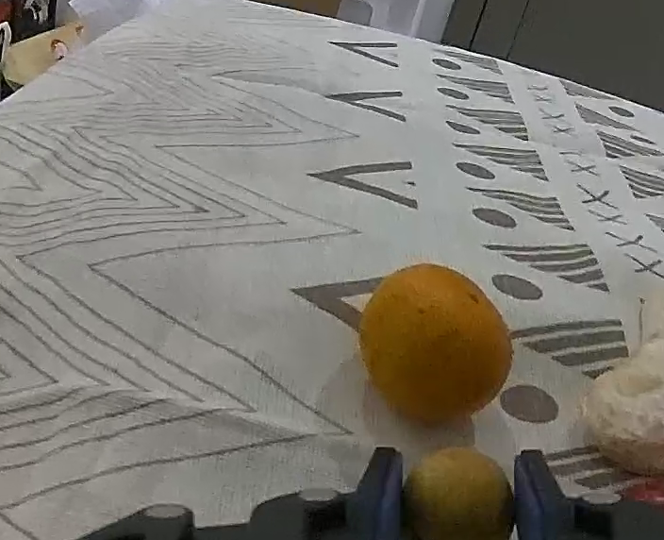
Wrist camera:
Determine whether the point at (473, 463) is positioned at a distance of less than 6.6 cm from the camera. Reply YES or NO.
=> NO
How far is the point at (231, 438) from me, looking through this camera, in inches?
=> It's 6.6 in away.
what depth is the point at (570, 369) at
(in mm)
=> Its depth is about 213 mm.
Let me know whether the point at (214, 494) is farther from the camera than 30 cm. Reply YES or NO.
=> NO
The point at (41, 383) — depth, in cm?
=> The point at (41, 383) sits about 16.9 cm away.
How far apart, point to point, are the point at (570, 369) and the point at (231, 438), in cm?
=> Estimated: 11.1 cm.
